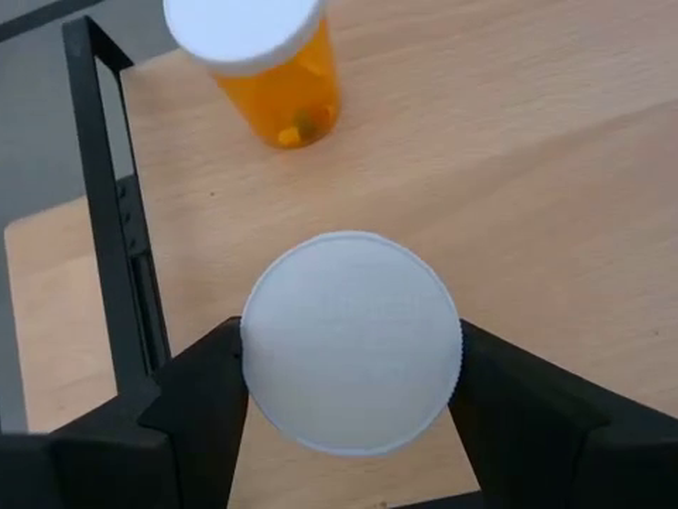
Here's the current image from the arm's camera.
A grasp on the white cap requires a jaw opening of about 4 cm.
